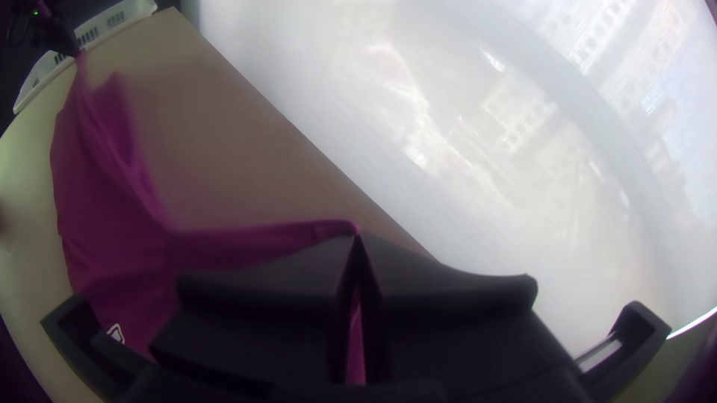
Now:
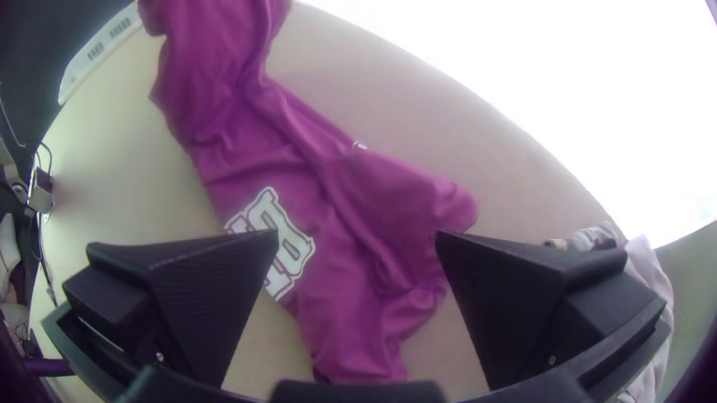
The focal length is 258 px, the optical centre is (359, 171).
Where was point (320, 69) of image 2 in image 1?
[200, 177]
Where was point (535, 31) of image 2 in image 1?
[516, 130]
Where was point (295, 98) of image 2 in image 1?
[162, 217]
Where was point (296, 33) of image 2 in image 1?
[198, 112]
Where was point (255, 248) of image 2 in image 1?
on the gripper
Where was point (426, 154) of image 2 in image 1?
hidden
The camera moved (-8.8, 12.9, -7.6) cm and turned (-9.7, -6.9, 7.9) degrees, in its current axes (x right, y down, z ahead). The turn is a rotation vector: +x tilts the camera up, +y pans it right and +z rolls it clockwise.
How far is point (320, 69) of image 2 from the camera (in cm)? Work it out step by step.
Match in image 1: (200, 177)
Lens distortion: too large to triangulate
Depth by eye ≈ 33.6 cm
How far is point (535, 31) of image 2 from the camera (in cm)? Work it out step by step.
Match in image 1: (516, 130)
Lens distortion: too large to triangulate
Depth by eye ≈ 37.0 cm
